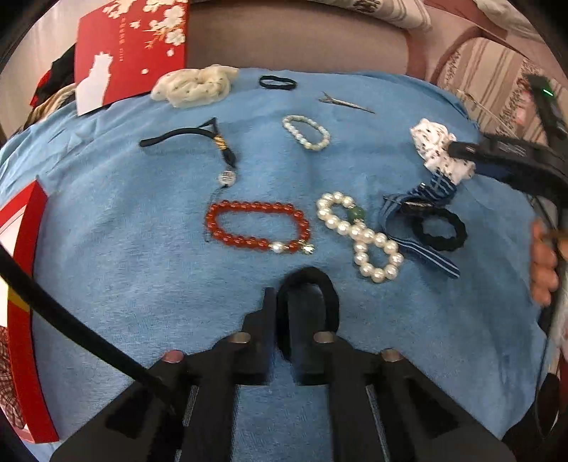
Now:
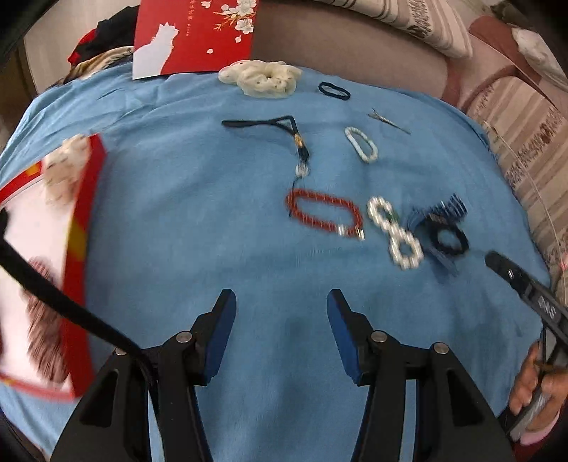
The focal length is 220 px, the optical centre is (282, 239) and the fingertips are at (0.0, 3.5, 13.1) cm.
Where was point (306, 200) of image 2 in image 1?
[232, 215]
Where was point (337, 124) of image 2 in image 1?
[276, 115]
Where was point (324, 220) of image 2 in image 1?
[253, 237]
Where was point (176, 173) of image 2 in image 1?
[96, 209]
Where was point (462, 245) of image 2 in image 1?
[458, 233]
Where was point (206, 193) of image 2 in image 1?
[120, 228]
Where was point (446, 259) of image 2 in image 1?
[439, 258]
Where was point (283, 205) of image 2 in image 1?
[201, 226]
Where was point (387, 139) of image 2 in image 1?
[343, 122]
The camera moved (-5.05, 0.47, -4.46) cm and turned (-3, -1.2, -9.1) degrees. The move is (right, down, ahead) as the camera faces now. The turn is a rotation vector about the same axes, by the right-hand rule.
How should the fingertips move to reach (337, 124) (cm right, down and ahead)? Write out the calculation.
Match in image 1: (276, 115)
Lens distortion: too large to triangulate
Depth by eye ≈ 24.4 cm
Right of the camera ≈ 7.0 cm
Down from the camera ≈ -14.5 cm
From the fingertips = (right, down, depth) - fingertips = (7.0, -14.5, 24.4) - (0.0, 3.5, 13.1) = (7.0, -18.0, 11.3) cm
If I closed now, would that point be between the fingertips? no
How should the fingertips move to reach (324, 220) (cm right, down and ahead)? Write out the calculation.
Match in image 1: (253, 237)
Lens distortion: small
Without the rotation = (253, 237) rotated by (3, 1.2, 9.1) degrees = (259, 221)
Parallax in x = 259 - 324 = -65 px
Pixels from centre = 259 - 282 = -23 px
Depth = (focal length × move right - pixels from centre × move ahead) / parallax = (220 × (-5.05) - (-23) × (-4.46)) / (-65) = (-1111 - 102.58) / (-65) = -1213.58 / (-65) = 18.7 cm
Right of the camera = (x - centre x) × depth / focal length = (324 - 282) × 18.7 / 220 = 3.6 cm
Down from the camera = (y - centre y) × depth / focal length = (220 - 239) × 18.7 / 220 = -1.6 cm
From the fingertips = (right, down, depth) - fingertips = (3.6, -1.6, 18.7) - (0.0, 3.5, 13.1) = (3.6, -5.1, 5.6) cm
If I closed now, would that point be between the fingertips? no
